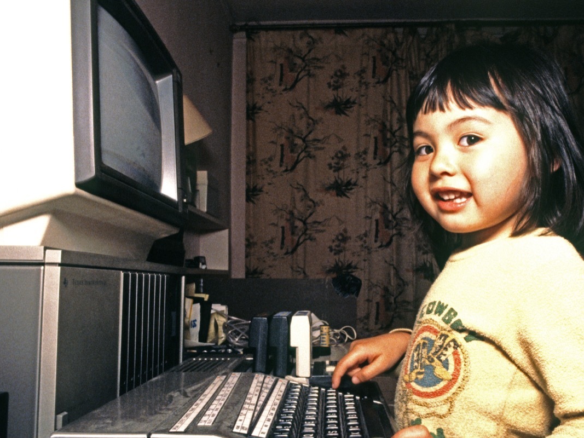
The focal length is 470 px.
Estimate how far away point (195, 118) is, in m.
1.438
